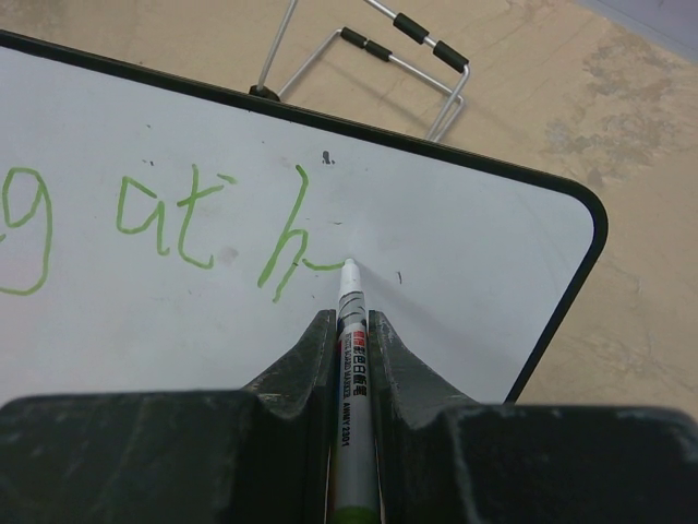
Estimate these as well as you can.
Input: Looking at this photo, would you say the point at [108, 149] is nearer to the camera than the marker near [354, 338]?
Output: no
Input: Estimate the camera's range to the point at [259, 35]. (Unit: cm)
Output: 43.5 cm
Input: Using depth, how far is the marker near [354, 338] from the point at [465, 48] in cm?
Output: 39.8 cm
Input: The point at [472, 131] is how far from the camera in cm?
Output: 39.6 cm
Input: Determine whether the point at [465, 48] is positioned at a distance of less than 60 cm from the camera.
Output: yes
